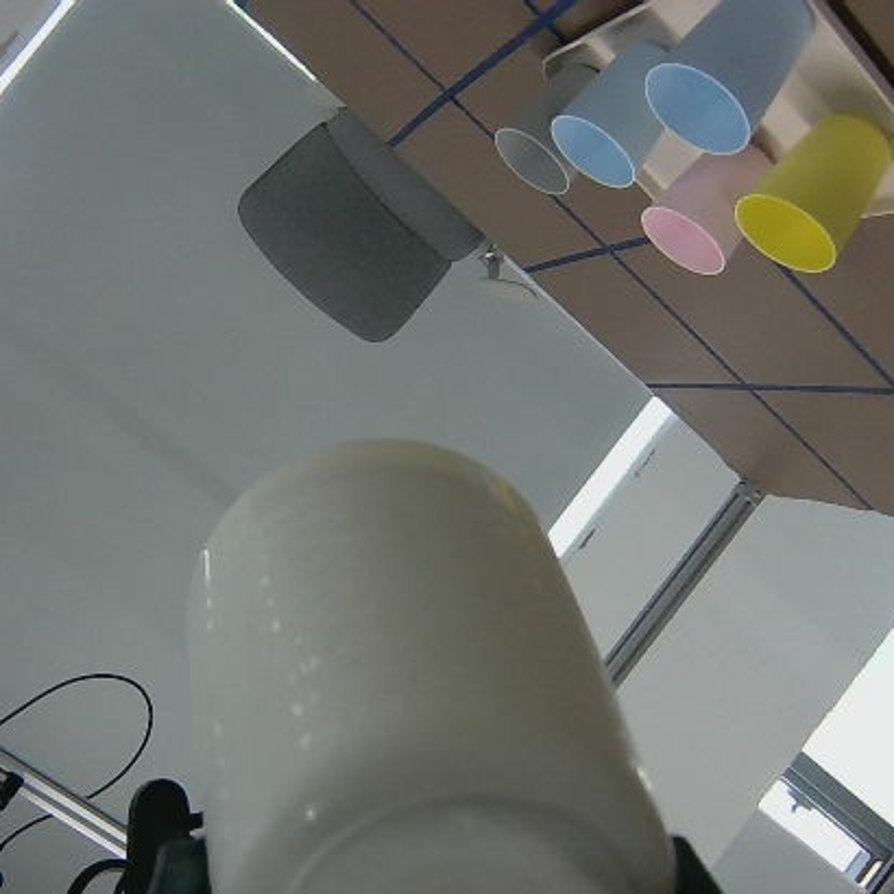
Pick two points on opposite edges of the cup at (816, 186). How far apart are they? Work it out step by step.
Actual size ≈ 6.7 cm
Edge pixels: (784, 154), (855, 225)
Apparent size = √((855 - 784)² + (225 - 154)²) = 100 px
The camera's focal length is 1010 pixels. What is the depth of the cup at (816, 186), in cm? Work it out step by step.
Distance from the camera = focal length × actual size / apparent size = 1010 × 6.7 / 100 = 67.7 cm
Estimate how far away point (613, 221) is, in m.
1.04
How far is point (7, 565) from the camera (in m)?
2.41
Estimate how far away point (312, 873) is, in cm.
11.8
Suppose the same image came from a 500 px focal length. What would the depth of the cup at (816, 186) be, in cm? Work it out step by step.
Distance from the camera = focal length × actual size / apparent size = 500 × 6.7 / 100 = 33.5 cm
